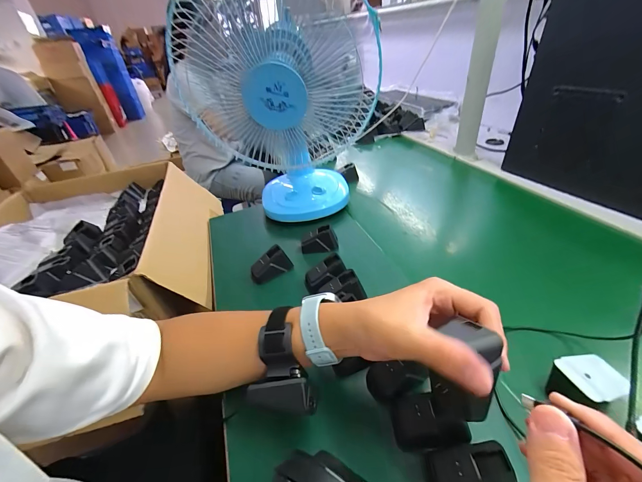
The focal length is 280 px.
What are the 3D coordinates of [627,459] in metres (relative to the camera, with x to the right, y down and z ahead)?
(0.144, 0.103, 0.133)

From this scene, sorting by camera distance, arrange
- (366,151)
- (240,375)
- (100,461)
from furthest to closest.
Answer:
(366,151) > (100,461) > (240,375)

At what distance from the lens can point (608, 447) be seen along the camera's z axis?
139 mm

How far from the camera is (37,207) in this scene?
2.428 feet

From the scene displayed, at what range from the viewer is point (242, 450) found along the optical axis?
0.297 metres

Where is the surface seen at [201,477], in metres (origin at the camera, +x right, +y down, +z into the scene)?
(-0.179, 0.353, 0.422)

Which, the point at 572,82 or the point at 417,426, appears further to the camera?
the point at 572,82

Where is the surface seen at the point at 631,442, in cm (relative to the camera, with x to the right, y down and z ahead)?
(14.9, 9.7, 13.6)

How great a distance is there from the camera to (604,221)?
55.8cm

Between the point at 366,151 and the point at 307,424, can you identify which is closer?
the point at 307,424

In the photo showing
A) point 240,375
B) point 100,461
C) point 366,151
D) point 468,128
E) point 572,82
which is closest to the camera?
point 240,375

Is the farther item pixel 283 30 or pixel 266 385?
pixel 283 30

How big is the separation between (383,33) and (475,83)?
83.5 centimetres

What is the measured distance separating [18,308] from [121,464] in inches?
13.18

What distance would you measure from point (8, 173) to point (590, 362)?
8.976ft

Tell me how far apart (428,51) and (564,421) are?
1668 millimetres

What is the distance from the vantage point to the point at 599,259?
1.970ft

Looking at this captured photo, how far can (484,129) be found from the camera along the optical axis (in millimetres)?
957

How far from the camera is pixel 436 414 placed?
0.868ft

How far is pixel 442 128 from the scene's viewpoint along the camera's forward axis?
0.978 meters

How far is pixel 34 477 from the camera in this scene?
0.217 metres

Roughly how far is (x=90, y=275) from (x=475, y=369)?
1.810 ft

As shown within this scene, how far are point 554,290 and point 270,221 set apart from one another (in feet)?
2.312
